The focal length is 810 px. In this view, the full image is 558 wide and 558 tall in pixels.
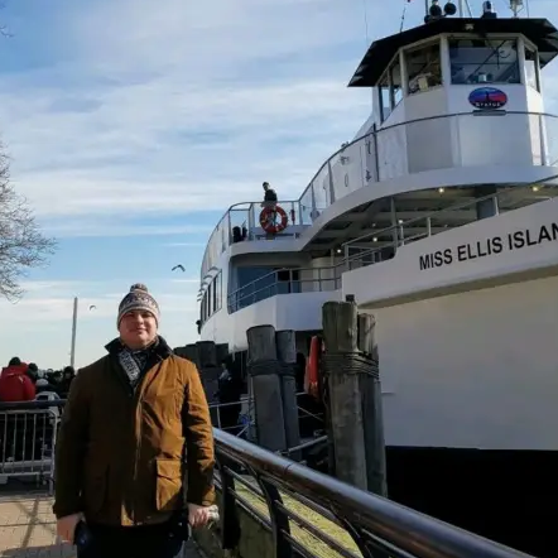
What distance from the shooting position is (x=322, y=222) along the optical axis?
47.3ft

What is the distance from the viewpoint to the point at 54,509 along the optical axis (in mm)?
3095

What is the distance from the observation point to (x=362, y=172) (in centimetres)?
1348

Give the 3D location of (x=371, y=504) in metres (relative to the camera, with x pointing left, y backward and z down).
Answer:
(-0.28, -2.46, 0.68)

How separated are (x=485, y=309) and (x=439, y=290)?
686mm

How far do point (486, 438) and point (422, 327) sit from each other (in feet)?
5.15

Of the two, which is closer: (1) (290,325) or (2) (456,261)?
(2) (456,261)

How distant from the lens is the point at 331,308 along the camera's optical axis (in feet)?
22.5

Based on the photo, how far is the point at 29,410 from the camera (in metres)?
9.35

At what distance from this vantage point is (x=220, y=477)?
5809mm

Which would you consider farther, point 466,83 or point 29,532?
point 466,83

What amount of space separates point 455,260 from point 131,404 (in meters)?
6.47

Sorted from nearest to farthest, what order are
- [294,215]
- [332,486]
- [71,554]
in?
[332,486] < [71,554] < [294,215]

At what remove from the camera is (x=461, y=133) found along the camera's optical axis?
1213 cm

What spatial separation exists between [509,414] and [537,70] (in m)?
8.00

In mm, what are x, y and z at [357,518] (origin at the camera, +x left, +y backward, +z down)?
(-247, -2559, 744)

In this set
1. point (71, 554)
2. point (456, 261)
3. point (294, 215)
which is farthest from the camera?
point (294, 215)

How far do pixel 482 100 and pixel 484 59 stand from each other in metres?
0.89

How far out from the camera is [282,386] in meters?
9.29

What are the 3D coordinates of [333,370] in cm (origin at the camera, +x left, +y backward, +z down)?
(-46, -683, 77)

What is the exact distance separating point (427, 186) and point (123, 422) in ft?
30.5

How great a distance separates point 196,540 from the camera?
6520mm

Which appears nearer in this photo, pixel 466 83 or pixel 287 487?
pixel 287 487
